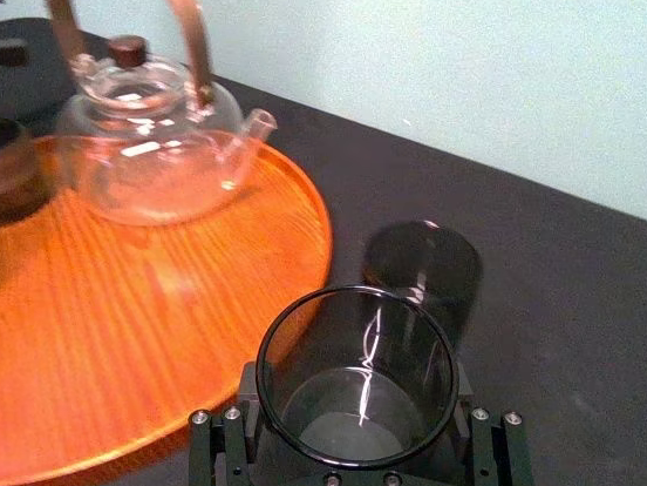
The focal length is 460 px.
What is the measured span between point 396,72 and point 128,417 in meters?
0.37

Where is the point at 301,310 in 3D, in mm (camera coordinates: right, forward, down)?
(-9, 185, 27)

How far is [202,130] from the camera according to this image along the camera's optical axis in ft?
1.08

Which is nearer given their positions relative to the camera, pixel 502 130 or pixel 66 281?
pixel 66 281

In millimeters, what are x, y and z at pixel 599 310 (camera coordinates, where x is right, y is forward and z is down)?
(181, 295, 44)

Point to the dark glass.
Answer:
(356, 360)

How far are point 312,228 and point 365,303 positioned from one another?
16.8 centimetres

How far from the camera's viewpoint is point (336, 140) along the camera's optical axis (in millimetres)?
466

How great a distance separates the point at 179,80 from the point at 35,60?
1.422 ft

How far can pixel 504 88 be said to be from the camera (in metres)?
0.39

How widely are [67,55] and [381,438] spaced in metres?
0.34

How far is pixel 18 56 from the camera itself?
1.138 feet

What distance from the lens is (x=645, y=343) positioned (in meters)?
0.28

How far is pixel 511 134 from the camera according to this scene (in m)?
0.41

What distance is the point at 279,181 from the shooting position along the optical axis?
1.312 ft

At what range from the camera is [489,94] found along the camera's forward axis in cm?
40.3

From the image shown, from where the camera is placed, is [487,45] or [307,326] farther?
[487,45]

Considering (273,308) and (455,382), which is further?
(273,308)
